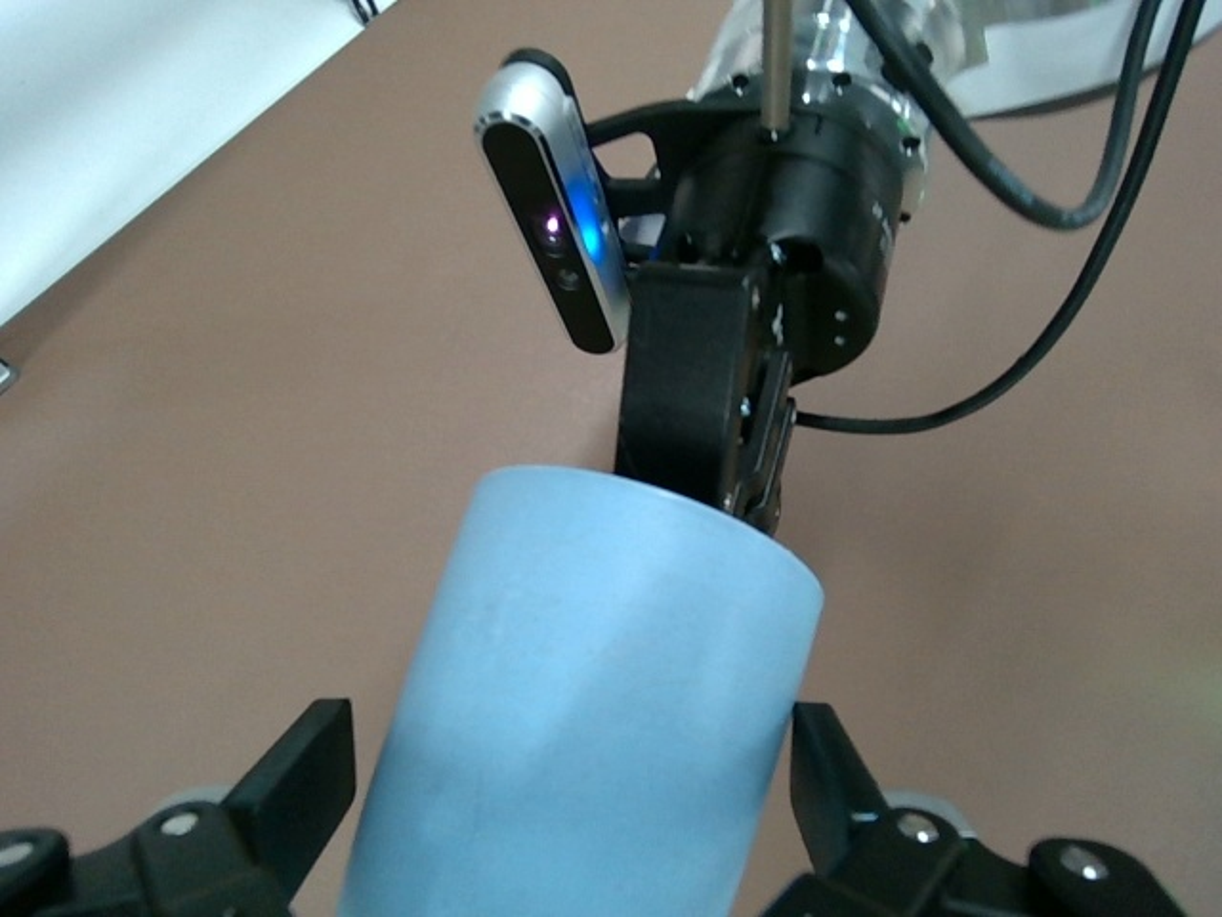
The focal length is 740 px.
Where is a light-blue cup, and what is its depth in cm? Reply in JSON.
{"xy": [594, 709], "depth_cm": 12.2}
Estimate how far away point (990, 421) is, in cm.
61.5
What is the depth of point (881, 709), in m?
0.53
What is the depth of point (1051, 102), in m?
0.31
